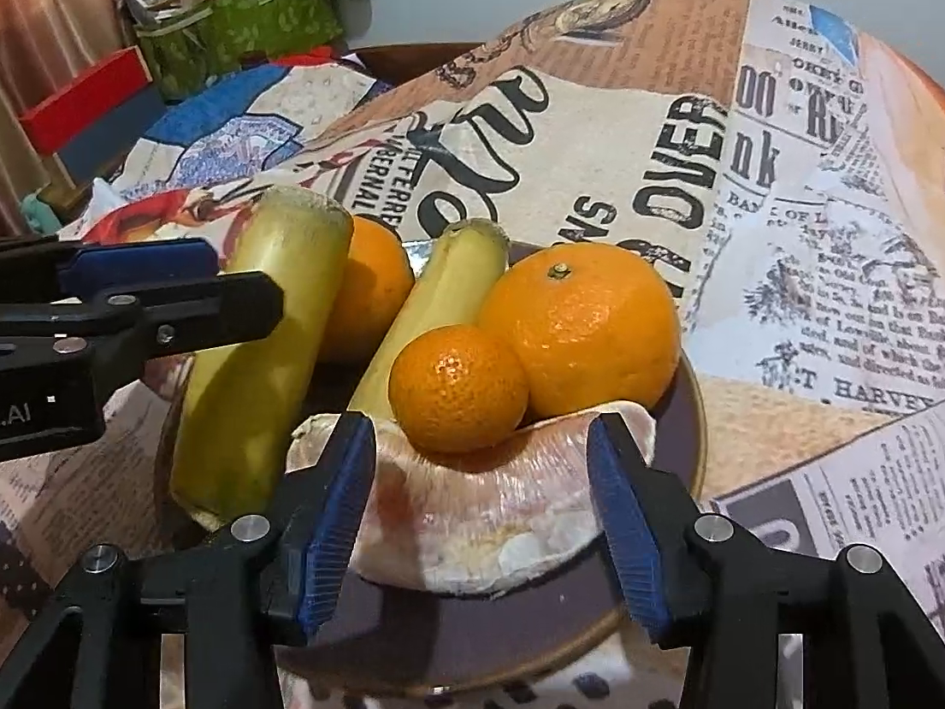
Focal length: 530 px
Question: From the small orange at (457, 382), is the peeled pomelo segment down or up in the frame?
Answer: down

Question: camera frame: the location of the brown plate at (386, 641) relative to the small orange at (457, 382), as left/right, up/down, forward/back distances? [centimetres]
Answer: 2 cm to the left; 7 cm down; 1 cm back

Question: Hey, quick question: would the small orange at (457, 382) be too wide for the gripper if the fingers open to 7.7 cm? Reply YES or NO.
Answer: NO

